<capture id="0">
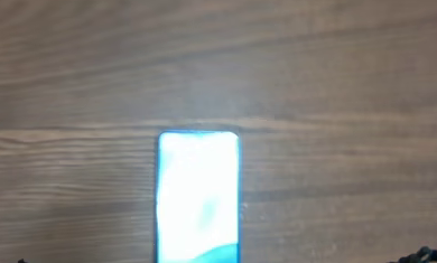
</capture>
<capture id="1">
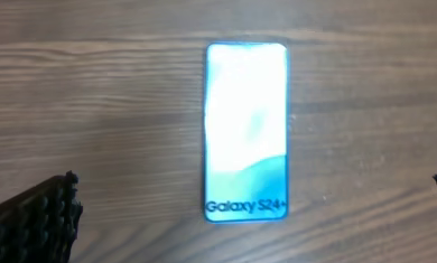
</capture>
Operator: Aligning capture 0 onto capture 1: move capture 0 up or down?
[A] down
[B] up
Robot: [B]
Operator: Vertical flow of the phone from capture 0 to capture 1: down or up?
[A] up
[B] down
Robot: [A]
